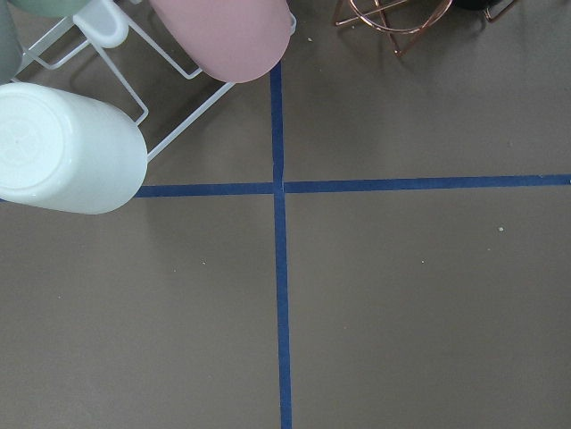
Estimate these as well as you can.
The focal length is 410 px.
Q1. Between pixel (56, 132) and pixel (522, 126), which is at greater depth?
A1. Pixel (522, 126)

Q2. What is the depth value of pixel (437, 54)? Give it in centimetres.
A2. 36.9cm

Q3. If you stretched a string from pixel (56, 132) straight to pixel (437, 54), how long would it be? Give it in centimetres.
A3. 31.6cm

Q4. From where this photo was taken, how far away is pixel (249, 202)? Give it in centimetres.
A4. 36.7cm

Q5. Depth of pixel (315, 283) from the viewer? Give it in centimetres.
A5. 37.2cm

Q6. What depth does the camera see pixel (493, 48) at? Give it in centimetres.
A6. 37.1cm

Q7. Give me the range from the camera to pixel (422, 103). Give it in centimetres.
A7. 37.0cm

